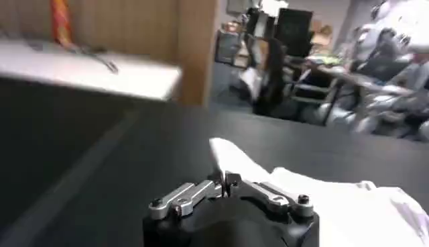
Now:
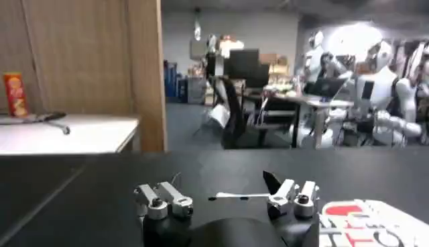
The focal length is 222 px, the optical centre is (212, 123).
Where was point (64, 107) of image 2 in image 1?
[105, 43]
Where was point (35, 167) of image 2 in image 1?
[89, 101]
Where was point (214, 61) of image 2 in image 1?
[257, 18]
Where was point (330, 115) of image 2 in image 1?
[377, 100]
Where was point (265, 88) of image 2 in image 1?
[308, 58]
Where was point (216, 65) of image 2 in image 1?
[258, 23]
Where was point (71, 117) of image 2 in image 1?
[112, 54]
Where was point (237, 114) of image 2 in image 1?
[278, 80]
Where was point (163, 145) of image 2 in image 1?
[202, 100]
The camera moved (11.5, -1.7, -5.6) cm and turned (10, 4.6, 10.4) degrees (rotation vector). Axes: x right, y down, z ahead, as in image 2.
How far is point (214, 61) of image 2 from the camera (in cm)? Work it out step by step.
Same point in image 1: (257, 18)
Lens distortion: small
With the camera's turn undone = (257, 18) rotated by (-10, -4.6, -10.4) degrees = (222, 59)
Disparity in x = 222 - 214 = 8 px, too small to triangulate
Depth ≈ 330.4 cm
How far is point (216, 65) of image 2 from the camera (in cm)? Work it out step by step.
Same point in image 1: (258, 23)
Lens distortion: small
With the camera's turn undone = (258, 23) rotated by (-10, -4.6, -10.4) degrees = (223, 63)
Disparity in x = 223 - 216 = 7 px, too small to triangulate
Depth ≈ 331.1 cm
